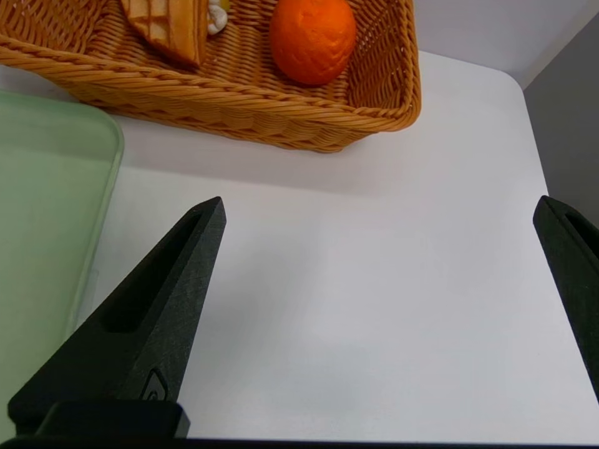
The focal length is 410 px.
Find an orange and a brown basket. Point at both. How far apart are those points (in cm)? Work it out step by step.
Orange: pixel (313, 25), depth ≈ 32.0 cm
Brown basket: pixel (67, 39), depth ≈ 31.1 cm
Difference in the image plane ≈ 19.1 cm
Depth difference = 32.0 − 31.1 = 0.9 cm
Total distance = √(difference in the image plane² + depth difference²) = √(19.1² + 0.9²) = 19.1 cm
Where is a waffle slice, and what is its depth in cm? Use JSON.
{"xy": [169, 20], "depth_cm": 31.2}
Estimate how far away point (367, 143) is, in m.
0.385
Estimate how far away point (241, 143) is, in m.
0.347
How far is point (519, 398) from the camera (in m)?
0.318
